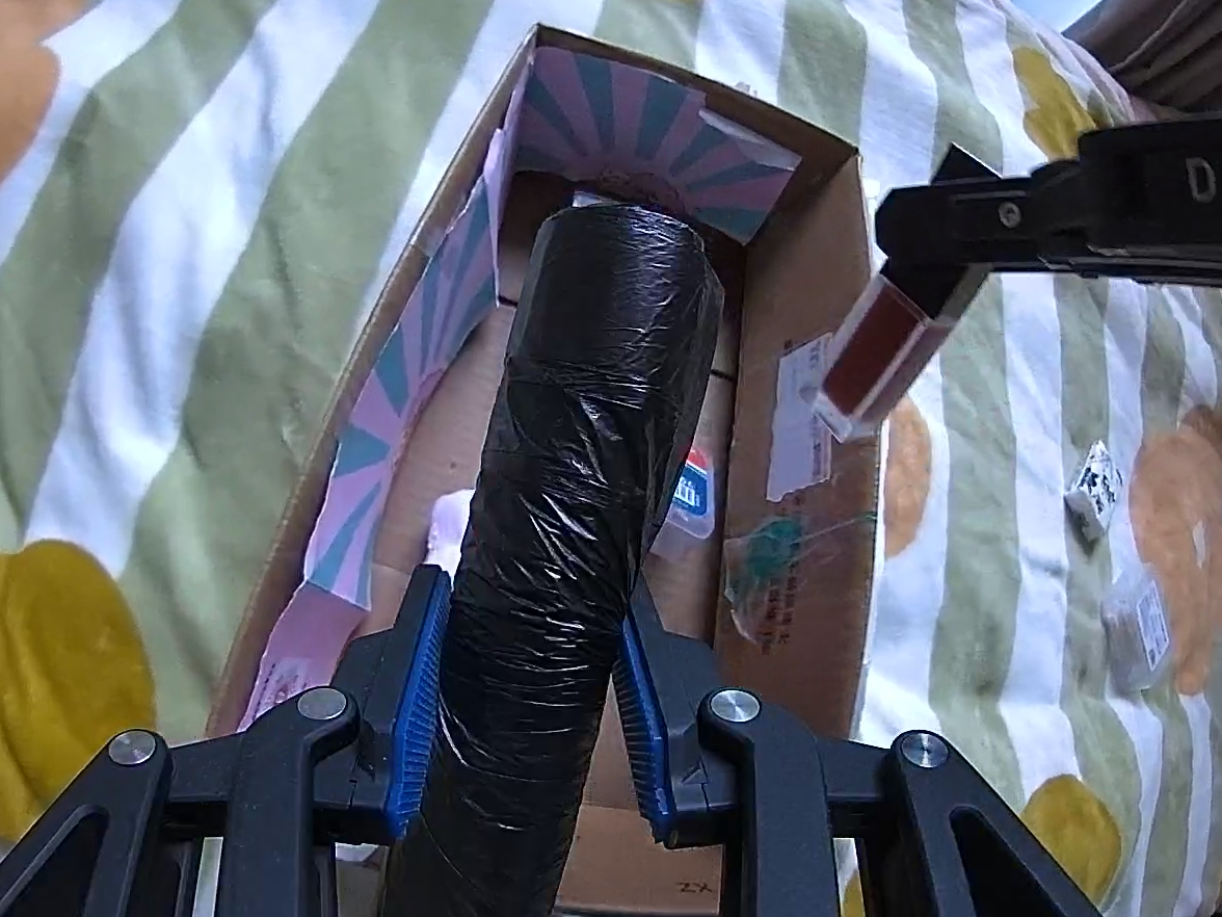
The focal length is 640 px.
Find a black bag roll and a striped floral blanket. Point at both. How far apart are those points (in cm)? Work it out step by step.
Black bag roll: at (618, 315), depth ≈ 10.0 cm
Striped floral blanket: at (58, 240), depth ≈ 25.6 cm
Gap across the image ≈ 27.1 cm
Depth gap = 25.6 - 10.0 = 15.6 cm
Total distance = √(gap across the image² + depth gap²) = √(27.1² + 15.6²) = 31.3 cm
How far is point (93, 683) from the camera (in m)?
0.210
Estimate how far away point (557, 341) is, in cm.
10.1
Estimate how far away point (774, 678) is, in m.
0.201
